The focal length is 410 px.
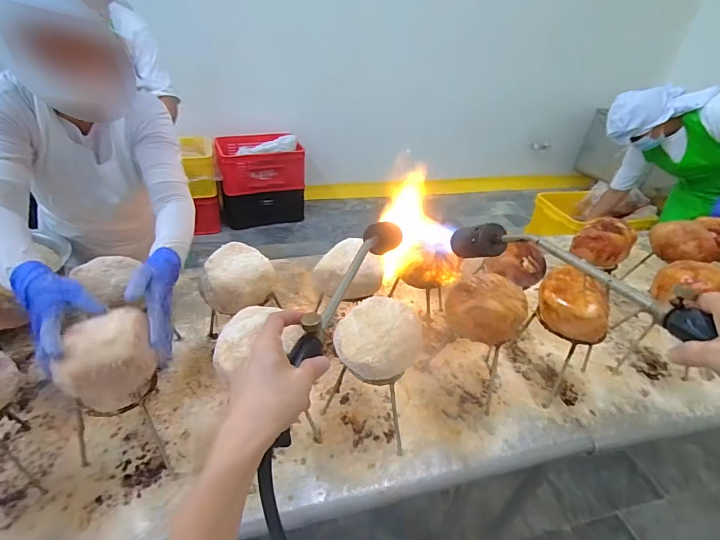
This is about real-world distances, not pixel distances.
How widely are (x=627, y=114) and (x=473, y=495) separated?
172.2cm

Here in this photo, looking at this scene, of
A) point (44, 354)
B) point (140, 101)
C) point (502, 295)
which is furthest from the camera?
point (140, 101)

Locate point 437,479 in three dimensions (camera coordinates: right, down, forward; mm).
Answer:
(126, 346, 673)

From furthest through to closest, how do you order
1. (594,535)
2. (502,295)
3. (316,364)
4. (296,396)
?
(594,535), (502,295), (316,364), (296,396)

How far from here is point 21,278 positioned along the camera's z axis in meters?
0.581

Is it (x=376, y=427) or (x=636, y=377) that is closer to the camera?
(x=376, y=427)

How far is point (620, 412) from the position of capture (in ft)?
2.632

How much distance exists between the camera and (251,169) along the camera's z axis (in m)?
2.722

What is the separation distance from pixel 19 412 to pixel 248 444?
71.0cm

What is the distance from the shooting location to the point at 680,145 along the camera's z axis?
1.926 metres

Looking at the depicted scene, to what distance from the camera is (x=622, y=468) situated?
1484 millimetres

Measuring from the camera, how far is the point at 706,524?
1.474m

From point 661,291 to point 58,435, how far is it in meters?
1.146

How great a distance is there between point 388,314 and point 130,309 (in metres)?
0.376

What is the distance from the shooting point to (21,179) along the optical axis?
0.769 metres

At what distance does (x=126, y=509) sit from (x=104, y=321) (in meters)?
0.292

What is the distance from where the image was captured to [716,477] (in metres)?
1.653

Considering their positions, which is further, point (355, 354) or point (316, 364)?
point (355, 354)

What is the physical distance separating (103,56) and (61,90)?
11.1 cm

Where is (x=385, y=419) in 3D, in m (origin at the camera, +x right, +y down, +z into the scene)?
(0.045, 0.272, 0.738)

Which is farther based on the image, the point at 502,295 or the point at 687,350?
the point at 502,295

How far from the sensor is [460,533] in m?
1.293

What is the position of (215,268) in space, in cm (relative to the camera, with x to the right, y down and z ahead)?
(-25.7, -0.1, 70.9)
